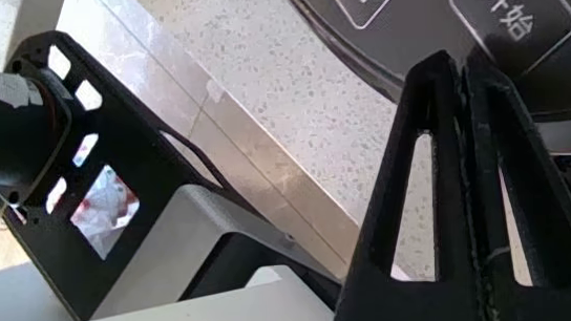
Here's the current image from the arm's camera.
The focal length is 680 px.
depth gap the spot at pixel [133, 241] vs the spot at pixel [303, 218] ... 9.0 cm.
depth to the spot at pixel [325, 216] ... 43.5 cm.
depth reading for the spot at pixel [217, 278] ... 49.5 cm.
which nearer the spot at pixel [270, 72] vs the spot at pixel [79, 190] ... The spot at pixel [270, 72].
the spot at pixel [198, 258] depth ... 49.7 cm.
